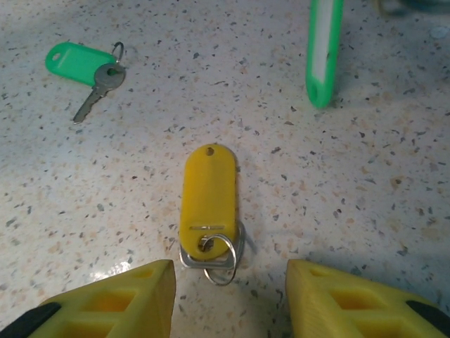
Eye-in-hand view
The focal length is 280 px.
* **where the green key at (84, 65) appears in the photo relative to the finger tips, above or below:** above
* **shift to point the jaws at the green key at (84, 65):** 8 centimetres left; 6 centimetres up
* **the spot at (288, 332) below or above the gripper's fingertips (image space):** below
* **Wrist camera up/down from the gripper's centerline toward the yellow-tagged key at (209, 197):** up
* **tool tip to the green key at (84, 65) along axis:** 10 centimetres
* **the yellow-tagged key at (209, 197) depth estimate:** 11 centimetres
